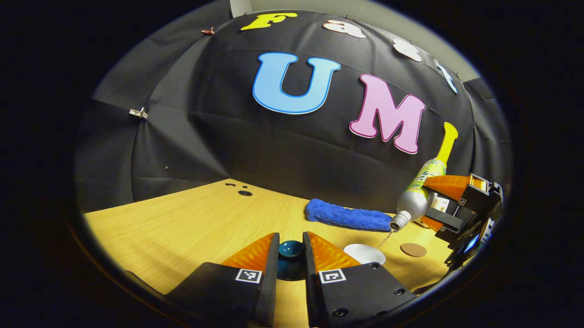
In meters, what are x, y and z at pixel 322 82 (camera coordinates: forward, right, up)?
(0.462, 0.119, 0.366)

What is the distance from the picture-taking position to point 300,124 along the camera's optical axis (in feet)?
1.68

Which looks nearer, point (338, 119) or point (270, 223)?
point (270, 223)

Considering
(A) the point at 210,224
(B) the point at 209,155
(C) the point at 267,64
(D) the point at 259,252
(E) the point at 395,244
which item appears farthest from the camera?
(B) the point at 209,155

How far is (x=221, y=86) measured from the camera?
46.7cm

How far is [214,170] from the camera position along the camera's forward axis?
581 millimetres

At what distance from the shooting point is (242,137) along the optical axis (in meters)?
0.54

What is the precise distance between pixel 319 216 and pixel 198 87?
742mm

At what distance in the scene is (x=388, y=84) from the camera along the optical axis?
0.43m

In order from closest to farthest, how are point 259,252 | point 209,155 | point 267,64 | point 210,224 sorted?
point 259,252
point 210,224
point 267,64
point 209,155

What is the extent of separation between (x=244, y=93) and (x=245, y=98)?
0.087 ft

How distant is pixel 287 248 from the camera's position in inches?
4.49

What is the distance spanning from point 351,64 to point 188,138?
789mm

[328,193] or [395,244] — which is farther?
[328,193]

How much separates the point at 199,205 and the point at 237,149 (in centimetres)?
32.5

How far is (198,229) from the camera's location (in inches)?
7.81

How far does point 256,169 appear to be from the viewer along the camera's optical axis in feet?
1.91

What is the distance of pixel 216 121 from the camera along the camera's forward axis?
51.3cm

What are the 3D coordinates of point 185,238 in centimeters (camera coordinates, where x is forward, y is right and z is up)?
(15.5, -17.0, -13.2)

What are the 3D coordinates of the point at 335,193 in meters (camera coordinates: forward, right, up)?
(0.568, 0.180, -0.132)

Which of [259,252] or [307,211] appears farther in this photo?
[307,211]

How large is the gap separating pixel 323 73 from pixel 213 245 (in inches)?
26.49

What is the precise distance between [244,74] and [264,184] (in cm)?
54.1
